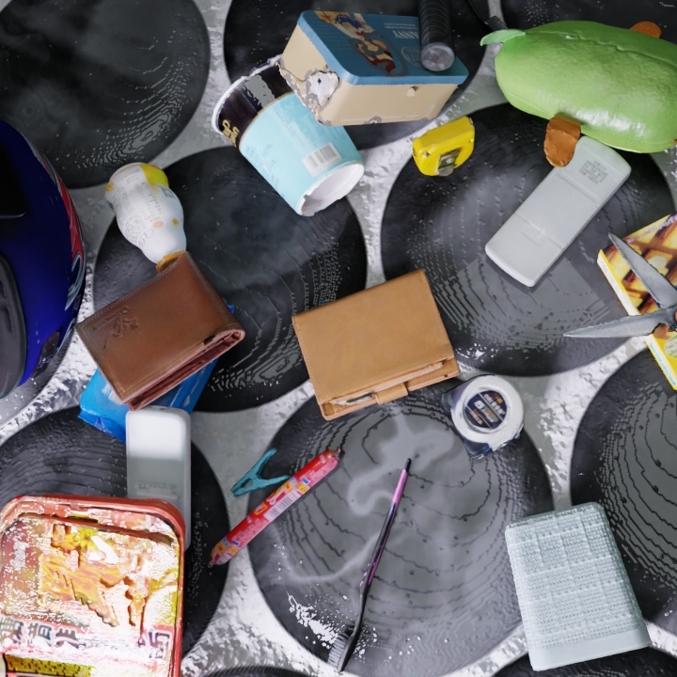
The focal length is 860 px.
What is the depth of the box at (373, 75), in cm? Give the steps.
Opposite edges: (279, 68), (466, 68)
Real span across the view ≈ 17.2 cm
Apparent span = 466 - 279 = 187 px
Depth = focal length × real span / apparent span = 860 × 17.2 / 187 = 79.1 cm
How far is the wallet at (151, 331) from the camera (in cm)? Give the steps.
Opposite edges: (100, 372), (218, 293)
Real span across the view ≈ 12.3 cm
Apparent span = √((218 - 100)² + (372 - 293)²) = 142 px
Depth = focal length × real span / apparent span = 860 × 12.3 / 142 = 74.5 cm
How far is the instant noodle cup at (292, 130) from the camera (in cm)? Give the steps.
Opposite edges: (236, 80), (343, 197)
Real span across the view ≈ 14.9 cm
Apparent span = √((343 - 236)² + (197 - 80)²) = 159 px
Depth = focal length × real span / apparent span = 860 × 14.9 / 159 = 80.6 cm
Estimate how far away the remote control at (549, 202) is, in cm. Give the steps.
Opposite edges: (613, 149), (505, 273)
Real span across the view ≈ 15.2 cm
Apparent span = √((613 - 505)² + (273 - 149)²) = 164 px
Depth = focal length × real span / apparent span = 860 × 15.2 / 164 = 79.7 cm
